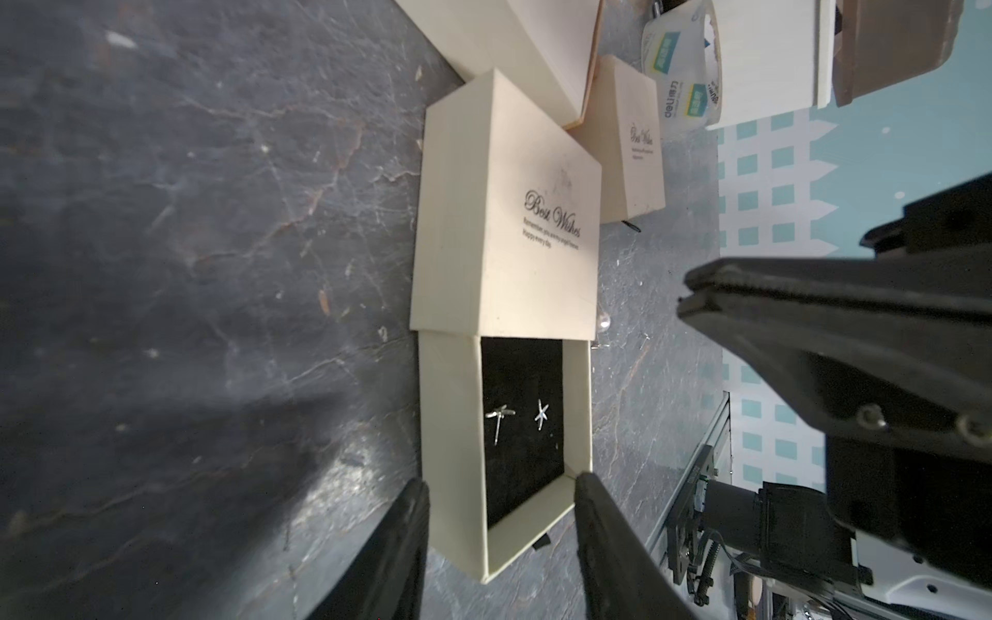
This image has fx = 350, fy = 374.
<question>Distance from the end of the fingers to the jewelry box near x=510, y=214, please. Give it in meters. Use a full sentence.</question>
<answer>From the fingertips, the distance to the jewelry box near x=510, y=214 comes to 0.080m.</answer>
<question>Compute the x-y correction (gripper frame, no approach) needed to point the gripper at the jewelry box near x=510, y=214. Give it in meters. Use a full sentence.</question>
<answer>The sideways and vertical offset from the gripper's axis to the jewelry box near x=510, y=214 is 0.004m to the right and 0.060m up.</answer>
